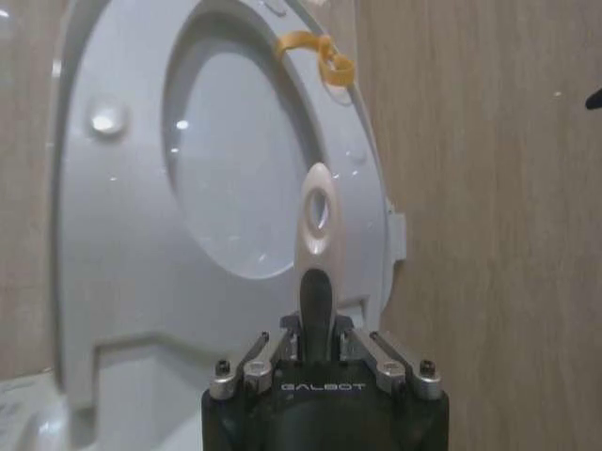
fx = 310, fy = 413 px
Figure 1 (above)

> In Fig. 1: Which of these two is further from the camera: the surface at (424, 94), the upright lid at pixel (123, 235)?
the surface at (424, 94)
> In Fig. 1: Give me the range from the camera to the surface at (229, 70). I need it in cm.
approx. 44.6 centimeters
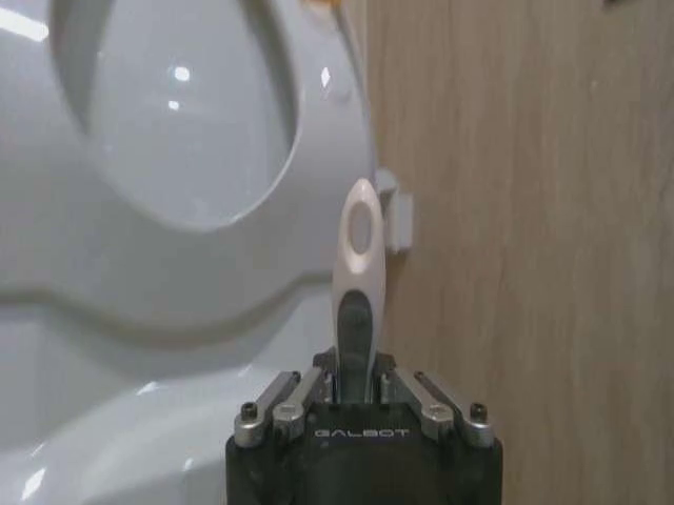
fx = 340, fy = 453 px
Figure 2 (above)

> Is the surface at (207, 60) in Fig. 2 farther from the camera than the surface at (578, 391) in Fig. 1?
no
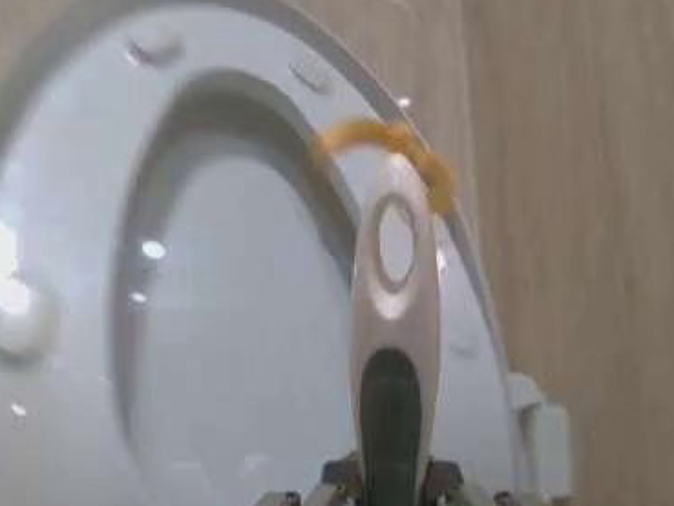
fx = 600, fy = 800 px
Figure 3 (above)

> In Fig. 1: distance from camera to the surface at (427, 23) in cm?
approx. 73.2 centimeters
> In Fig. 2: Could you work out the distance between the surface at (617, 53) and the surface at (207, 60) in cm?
approx. 51.0 centimeters
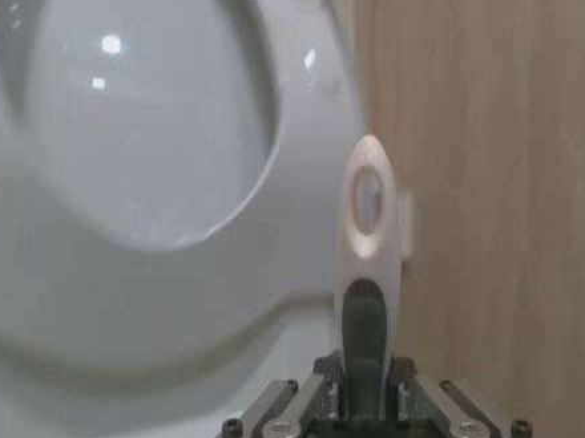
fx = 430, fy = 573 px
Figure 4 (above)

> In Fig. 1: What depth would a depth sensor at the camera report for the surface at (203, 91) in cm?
approx. 42.1 centimeters
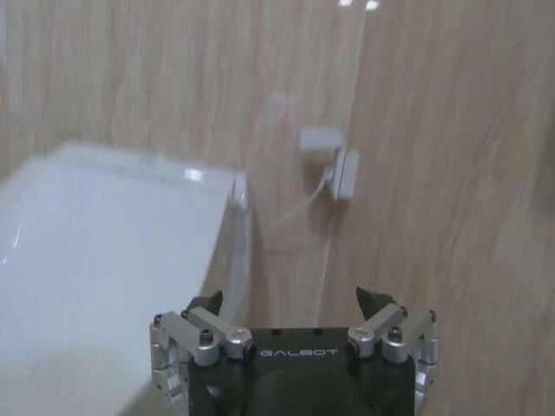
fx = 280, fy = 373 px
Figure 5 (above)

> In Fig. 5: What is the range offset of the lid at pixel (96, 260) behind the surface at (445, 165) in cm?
approx. 8.6 centimeters
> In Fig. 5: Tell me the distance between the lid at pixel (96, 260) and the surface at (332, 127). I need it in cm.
approx. 58.3 centimeters
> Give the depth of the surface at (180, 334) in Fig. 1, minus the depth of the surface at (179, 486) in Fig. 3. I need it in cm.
-9.9 centimeters
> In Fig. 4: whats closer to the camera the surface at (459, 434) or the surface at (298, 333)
the surface at (459, 434)
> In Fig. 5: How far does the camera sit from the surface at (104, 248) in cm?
approx. 44.5 centimeters
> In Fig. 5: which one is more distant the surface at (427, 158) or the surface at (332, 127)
the surface at (332, 127)
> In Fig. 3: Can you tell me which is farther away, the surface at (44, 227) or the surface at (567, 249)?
the surface at (567, 249)
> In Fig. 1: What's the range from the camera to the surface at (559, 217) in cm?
approx. 49.3 centimeters
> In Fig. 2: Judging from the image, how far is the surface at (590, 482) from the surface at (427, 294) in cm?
approx. 33.5 centimeters
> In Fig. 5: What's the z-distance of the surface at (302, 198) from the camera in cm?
approx. 77.0 centimeters
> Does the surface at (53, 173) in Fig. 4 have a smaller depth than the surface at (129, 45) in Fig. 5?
yes
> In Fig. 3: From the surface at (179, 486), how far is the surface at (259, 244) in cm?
approx. 15.9 centimeters
